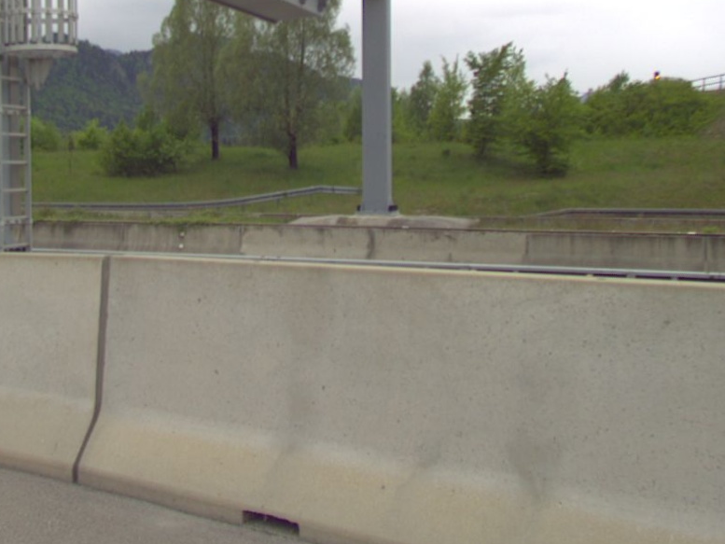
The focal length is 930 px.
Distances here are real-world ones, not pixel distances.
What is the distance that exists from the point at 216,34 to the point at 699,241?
3899cm

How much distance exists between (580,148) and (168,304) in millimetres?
47839

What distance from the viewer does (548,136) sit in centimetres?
5013

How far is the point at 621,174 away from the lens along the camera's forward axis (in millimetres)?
51378

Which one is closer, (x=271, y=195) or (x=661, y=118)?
(x=271, y=195)

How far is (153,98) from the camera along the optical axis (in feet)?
182

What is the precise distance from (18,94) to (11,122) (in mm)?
293

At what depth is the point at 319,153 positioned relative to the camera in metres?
60.4

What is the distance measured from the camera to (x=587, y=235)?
841 inches

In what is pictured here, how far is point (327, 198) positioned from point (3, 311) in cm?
3868

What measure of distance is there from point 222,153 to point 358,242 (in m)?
41.2

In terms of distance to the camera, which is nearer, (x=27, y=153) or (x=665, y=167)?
(x=27, y=153)

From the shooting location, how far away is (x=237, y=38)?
49757 millimetres

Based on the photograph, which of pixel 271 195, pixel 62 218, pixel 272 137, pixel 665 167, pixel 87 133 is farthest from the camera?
pixel 87 133

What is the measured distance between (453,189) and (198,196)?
1301 cm

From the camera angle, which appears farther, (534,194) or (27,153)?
(534,194)

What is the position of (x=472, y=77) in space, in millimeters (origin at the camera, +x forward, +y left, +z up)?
(54041, -6121, 10755)

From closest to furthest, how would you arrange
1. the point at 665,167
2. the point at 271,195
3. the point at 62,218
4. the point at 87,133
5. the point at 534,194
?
the point at 62,218 < the point at 534,194 < the point at 271,195 < the point at 665,167 < the point at 87,133

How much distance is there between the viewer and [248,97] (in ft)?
162

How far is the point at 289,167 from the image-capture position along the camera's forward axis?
52357mm

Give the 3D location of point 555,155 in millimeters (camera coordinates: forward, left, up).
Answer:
(51574, -10045, 6084)

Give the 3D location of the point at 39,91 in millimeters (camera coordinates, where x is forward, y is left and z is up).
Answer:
(9074, 3303, 1787)

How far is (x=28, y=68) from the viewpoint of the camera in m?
9.09
